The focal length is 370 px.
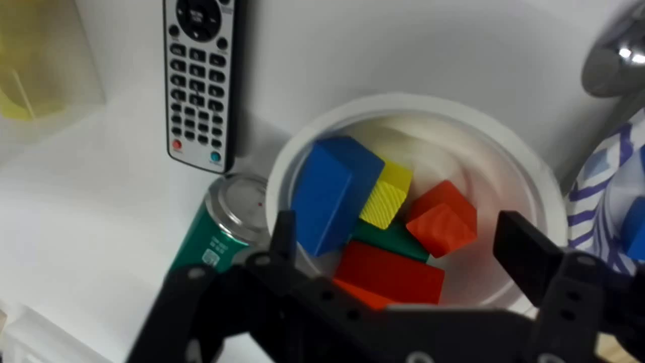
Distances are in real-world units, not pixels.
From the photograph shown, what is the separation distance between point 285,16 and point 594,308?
0.201 meters

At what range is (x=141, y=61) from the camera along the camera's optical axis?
260 millimetres

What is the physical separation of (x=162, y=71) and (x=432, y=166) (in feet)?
0.639

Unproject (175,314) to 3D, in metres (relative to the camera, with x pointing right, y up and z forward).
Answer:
(-0.037, -0.032, 0.091)

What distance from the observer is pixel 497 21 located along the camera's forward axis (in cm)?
18.8

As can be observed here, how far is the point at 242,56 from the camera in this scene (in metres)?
0.227

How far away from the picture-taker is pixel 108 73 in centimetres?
27.3

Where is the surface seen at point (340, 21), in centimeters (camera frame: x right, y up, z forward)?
(0.9, 9.1, 20.9)

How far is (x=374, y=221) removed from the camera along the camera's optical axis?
213mm

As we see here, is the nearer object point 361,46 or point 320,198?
point 320,198

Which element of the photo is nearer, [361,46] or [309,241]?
[309,241]

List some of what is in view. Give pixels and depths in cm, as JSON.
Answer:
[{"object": "blue block", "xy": [333, 189], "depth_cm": 17.7}, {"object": "can", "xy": [218, 226], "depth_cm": 22.4}, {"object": "remote", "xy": [196, 91], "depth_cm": 23.1}, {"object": "bowl", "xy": [393, 103], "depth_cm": 17.7}, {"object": "yellow block", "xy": [388, 197], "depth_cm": 20.6}, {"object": "green block", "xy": [390, 241], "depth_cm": 21.7}]

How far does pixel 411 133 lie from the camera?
0.709 feet

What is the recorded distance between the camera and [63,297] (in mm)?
435

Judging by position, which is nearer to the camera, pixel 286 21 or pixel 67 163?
pixel 286 21

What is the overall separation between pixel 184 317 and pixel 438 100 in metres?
0.142

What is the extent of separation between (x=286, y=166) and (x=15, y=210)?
0.366 m

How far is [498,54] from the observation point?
195mm
